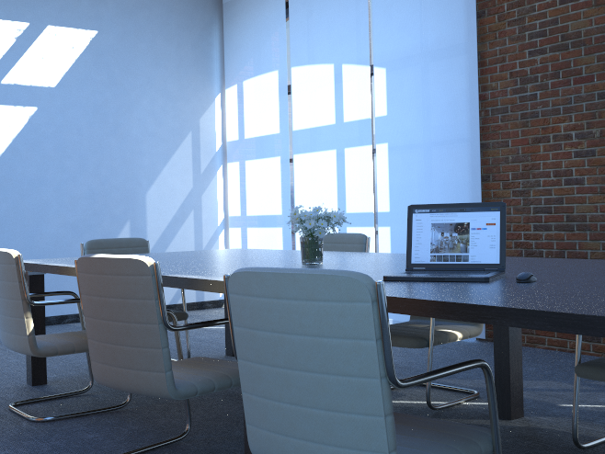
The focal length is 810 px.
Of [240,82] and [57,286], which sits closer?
[57,286]

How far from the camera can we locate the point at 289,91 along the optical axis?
30.5 ft

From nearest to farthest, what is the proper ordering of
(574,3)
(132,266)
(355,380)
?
1. (355,380)
2. (132,266)
3. (574,3)

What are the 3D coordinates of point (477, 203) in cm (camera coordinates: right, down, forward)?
(68, -9, 316)

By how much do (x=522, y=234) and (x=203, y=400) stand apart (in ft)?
9.55

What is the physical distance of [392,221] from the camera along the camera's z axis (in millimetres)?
7331

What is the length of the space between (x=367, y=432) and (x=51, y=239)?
684 centimetres

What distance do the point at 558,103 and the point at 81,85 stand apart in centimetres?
492

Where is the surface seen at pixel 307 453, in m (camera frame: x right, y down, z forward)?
(0.01, 0.60, 2.18)

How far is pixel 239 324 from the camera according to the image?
2.30m

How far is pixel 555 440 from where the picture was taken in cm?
376

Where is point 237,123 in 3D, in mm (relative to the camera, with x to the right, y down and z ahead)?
(-742, -1184, 9286)

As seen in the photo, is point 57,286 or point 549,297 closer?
point 549,297

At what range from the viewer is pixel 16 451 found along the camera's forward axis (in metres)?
3.77

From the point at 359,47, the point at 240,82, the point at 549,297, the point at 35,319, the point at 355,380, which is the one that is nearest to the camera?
the point at 355,380

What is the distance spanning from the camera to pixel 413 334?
4395 millimetres

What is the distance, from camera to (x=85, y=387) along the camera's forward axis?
5180 millimetres

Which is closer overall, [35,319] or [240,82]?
[35,319]

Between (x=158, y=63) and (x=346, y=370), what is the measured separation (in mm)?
7532

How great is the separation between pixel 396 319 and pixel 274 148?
2463mm

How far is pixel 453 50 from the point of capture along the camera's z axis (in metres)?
6.69

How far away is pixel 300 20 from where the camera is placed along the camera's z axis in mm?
8305

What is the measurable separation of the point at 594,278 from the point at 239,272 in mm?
1352
